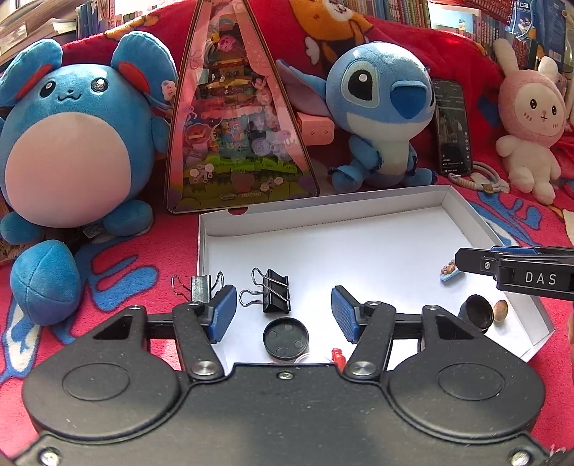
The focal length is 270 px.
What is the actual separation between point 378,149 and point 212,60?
210 millimetres

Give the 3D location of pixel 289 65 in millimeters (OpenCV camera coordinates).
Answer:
(6, -208, 301)

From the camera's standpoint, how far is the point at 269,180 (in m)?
0.299

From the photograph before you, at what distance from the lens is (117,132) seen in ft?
0.672

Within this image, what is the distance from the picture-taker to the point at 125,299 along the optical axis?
20.6 centimetres

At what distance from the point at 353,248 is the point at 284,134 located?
0.136 metres

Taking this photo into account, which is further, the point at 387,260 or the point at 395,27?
the point at 395,27

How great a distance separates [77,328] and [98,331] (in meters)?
0.173

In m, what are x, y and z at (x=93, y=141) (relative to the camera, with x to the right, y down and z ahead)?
(-0.174, -0.077, 0.189)

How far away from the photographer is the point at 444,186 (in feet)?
0.956

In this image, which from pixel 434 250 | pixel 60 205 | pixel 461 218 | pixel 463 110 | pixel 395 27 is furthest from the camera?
pixel 463 110

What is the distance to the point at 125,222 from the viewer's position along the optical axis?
258mm

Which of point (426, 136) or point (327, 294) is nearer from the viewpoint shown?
point (327, 294)

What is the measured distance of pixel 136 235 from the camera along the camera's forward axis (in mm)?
269

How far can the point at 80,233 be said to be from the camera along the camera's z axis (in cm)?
25.0

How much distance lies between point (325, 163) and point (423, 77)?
16.1 cm

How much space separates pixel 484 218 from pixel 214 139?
36.3cm

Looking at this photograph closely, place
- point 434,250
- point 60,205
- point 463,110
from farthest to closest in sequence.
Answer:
point 463,110, point 434,250, point 60,205

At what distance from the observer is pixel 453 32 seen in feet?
0.981

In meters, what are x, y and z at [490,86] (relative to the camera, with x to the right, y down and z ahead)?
(0.396, -0.269, 0.348)

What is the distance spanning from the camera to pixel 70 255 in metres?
0.194

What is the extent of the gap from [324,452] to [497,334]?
253 mm

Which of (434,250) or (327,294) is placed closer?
(327,294)
